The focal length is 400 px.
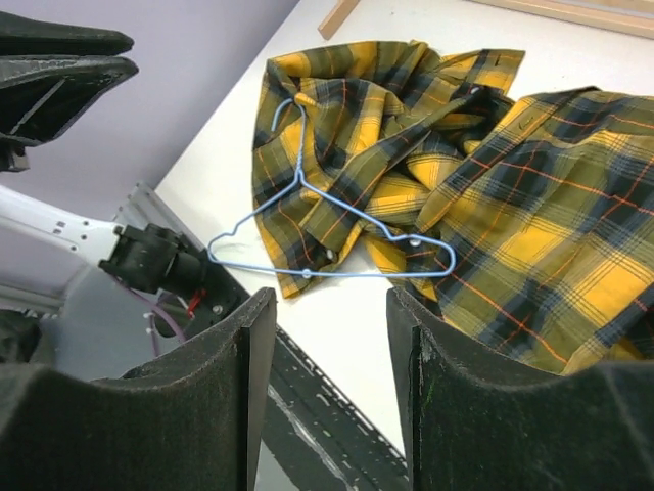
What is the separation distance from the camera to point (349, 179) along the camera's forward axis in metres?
0.464

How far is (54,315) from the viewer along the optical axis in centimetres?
79.2

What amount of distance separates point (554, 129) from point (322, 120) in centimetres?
25.3

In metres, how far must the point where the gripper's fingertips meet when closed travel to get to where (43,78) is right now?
0.180

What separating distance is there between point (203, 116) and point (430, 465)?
0.854 m

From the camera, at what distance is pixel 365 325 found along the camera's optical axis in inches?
19.27

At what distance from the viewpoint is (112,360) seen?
669mm

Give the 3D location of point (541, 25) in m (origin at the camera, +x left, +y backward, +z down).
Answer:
(-0.269, -0.515, -0.293)

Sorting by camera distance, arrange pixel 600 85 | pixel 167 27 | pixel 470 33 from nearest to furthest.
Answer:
pixel 600 85 < pixel 470 33 < pixel 167 27

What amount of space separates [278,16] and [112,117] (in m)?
0.385

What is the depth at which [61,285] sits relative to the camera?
0.804 m

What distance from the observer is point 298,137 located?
0.512m

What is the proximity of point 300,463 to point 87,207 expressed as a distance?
0.624 meters

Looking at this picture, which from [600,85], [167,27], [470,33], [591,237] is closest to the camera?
[591,237]

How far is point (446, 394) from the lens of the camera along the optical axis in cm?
7.1

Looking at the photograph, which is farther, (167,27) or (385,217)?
(167,27)

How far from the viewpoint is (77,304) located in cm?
77.4

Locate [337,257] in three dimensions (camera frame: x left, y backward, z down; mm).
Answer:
(-5, -512, 8)

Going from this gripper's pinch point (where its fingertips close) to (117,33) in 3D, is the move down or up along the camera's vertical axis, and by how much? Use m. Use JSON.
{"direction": "up", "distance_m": 0.132}

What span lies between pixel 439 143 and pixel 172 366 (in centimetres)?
42.2

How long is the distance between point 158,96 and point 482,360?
0.817 m

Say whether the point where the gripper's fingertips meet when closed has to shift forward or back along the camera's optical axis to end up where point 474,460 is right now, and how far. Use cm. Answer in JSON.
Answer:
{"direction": "back", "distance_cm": 8.6}

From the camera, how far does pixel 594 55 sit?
18.43 inches

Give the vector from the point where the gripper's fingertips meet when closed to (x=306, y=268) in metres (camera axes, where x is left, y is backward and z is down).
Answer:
(0.036, -0.379, 0.007)

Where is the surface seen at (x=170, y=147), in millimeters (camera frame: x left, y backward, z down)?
(332, -810, -209)

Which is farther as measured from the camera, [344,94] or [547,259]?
[344,94]

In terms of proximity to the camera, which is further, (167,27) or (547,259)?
(167,27)
